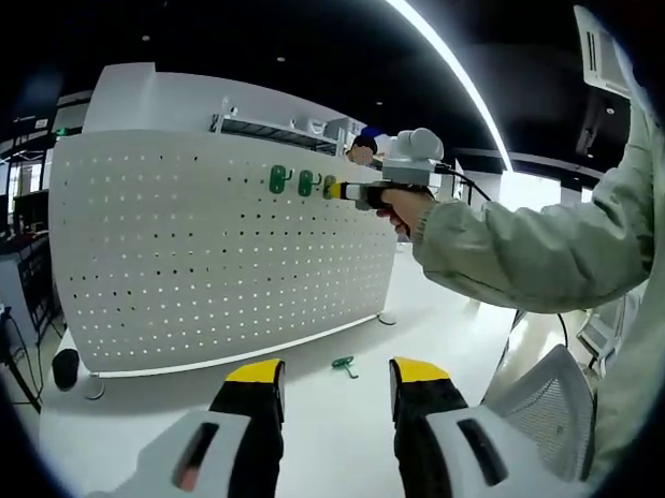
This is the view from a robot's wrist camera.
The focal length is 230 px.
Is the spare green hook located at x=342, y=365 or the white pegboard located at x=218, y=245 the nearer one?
The closer one is the white pegboard.
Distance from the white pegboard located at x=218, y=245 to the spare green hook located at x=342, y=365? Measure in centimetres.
They're about 29.7 centimetres apart.
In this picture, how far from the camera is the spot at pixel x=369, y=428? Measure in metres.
0.242 metres, roughly.
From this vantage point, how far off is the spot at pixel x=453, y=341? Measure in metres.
The depth is 0.483 metres.
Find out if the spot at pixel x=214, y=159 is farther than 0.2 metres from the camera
yes
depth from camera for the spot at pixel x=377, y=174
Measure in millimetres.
Somewhere near 469 millimetres.
